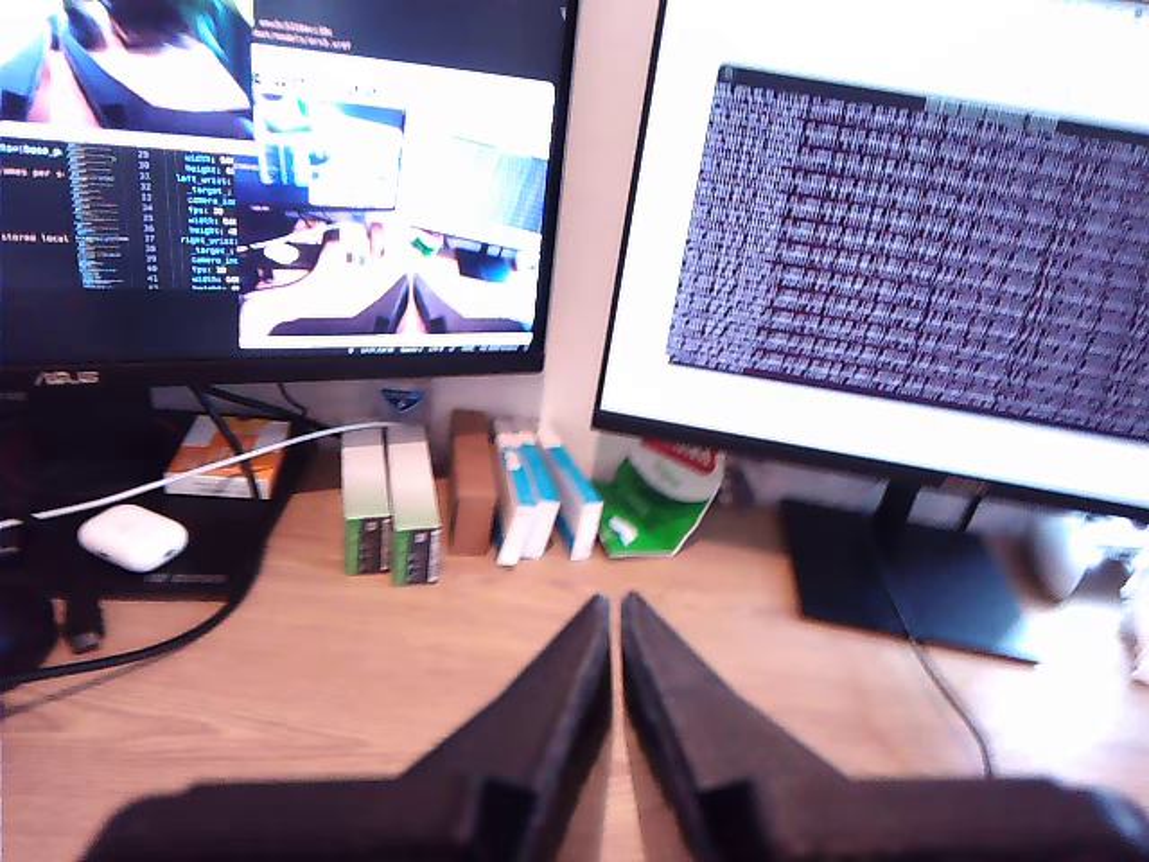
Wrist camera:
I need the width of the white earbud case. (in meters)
0.060
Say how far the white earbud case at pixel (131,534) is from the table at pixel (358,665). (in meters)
0.181
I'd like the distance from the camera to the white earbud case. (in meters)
0.543
